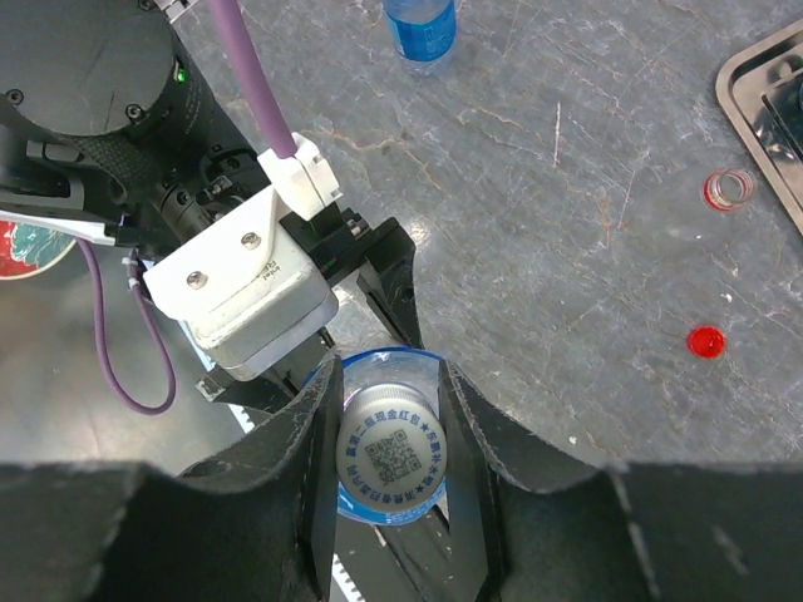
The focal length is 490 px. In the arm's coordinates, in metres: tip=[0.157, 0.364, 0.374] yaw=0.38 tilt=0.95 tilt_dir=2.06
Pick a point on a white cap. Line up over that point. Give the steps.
White cap: at (390, 454)
Where the gripper would land: (393, 370)
Error right in the picture: about 0.004 m
Error up in the picture: about -0.018 m
Picture right, in the arm's axes = (cos(yaw), sin(yaw)) = (cos(0.38), sin(0.38)) = (0.929, 0.371)
Picture up, in the arm's axes = (-sin(yaw), cos(yaw)) = (-0.371, 0.929)
Move = error right * picture right + error up * picture up = 0.004 * (0.929, 0.371) + (-0.018) * (-0.371, 0.929) = (0.010, -0.015) m
New position = tip + move = (0.157, 0.364) + (0.010, -0.015) = (0.167, 0.349) m
Distance to move = sqrt(0.010^2 + (-0.015)^2) = 0.018 m
Lined up already (within 0.02 m)? 0.018 < 0.02, so yes
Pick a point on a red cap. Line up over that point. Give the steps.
Red cap: at (705, 337)
Where the gripper would land: (393, 370)
Error right in the picture: about 0.249 m
Error up in the picture: about 0.011 m
Picture right, in the arm's axes = (cos(yaw), sin(yaw)) = (cos(0.38), sin(0.38)) = (0.929, 0.371)
Picture up, in the arm's axes = (-sin(yaw), cos(yaw)) = (-0.371, 0.929)
Move = error right * picture right + error up * picture up = 0.249 * (0.929, 0.371) + 0.011 * (-0.371, 0.929) = (0.227, 0.103) m
New position = tip + move = (0.157, 0.364) + (0.227, 0.103) = (0.384, 0.467) m
Distance to move = sqrt(0.227^2 + 0.103^2) = 0.249 m
Lined up already (within 0.02 m)? 0.249 >= 0.02, so no
